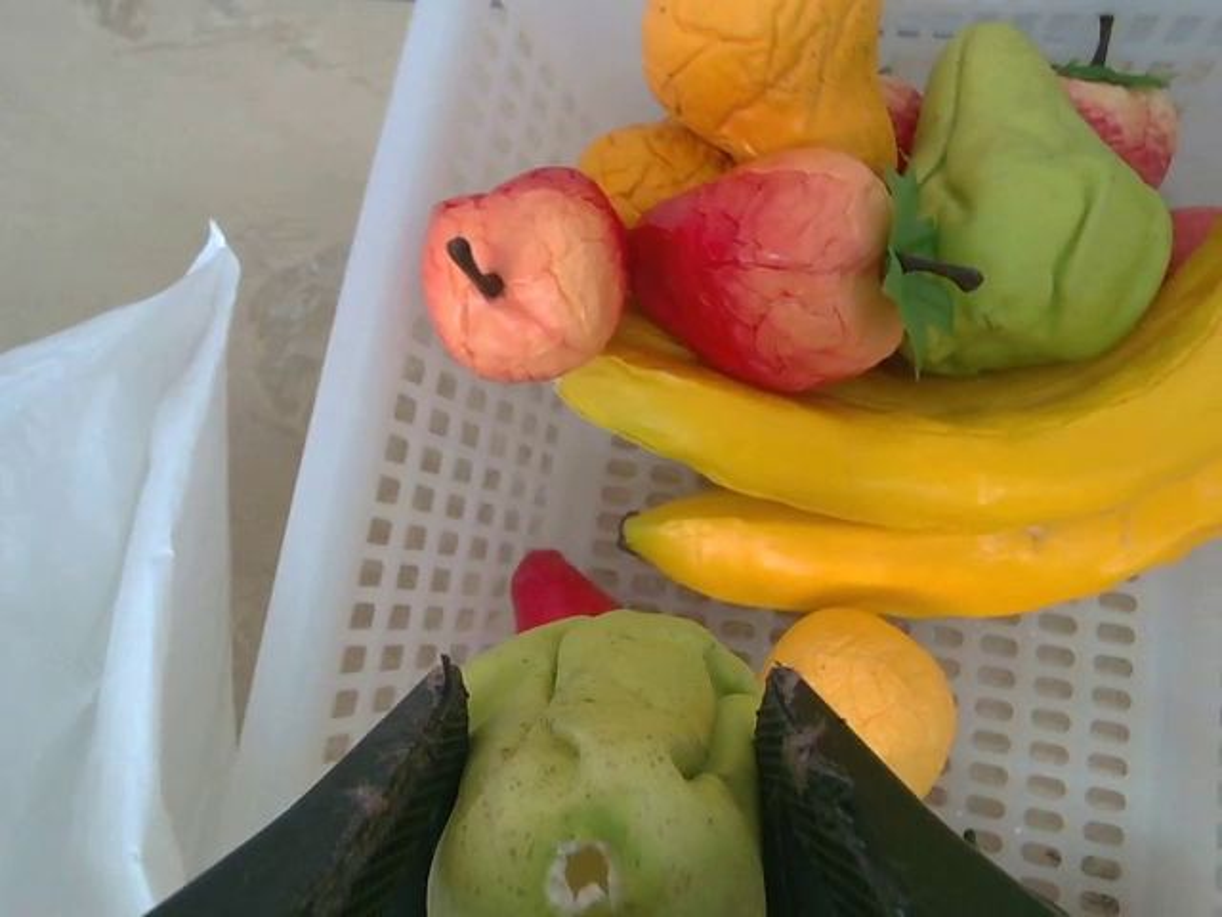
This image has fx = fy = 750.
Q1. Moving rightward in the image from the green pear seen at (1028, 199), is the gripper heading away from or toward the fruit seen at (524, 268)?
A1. Away from.

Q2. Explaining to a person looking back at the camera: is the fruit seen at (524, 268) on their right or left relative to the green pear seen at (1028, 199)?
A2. Right.

